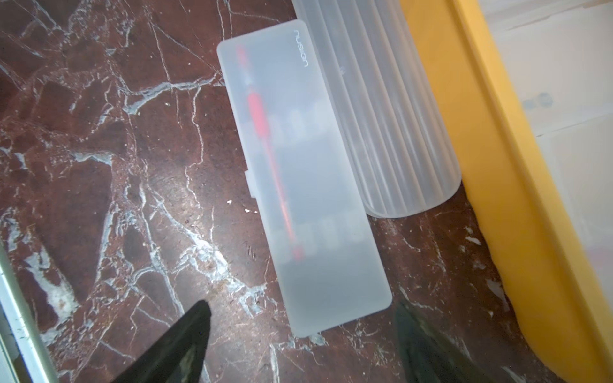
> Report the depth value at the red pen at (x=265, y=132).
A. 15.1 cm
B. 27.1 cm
A
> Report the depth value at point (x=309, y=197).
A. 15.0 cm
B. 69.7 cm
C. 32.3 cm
A
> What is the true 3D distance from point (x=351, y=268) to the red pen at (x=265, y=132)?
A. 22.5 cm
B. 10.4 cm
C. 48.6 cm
B
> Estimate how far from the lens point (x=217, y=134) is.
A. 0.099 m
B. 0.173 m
B
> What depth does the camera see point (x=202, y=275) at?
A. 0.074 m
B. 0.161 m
B
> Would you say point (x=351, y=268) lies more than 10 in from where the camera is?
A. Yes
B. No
B
